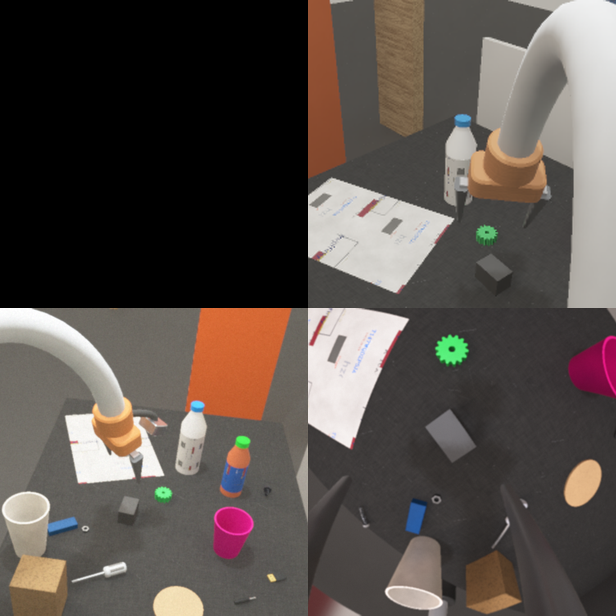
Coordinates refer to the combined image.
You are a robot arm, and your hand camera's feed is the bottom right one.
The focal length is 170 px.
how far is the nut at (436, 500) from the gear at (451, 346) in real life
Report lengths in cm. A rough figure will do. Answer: 21
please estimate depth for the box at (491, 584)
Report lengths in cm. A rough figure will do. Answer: 23
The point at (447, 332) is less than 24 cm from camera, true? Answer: yes
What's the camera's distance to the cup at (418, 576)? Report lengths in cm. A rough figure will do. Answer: 19
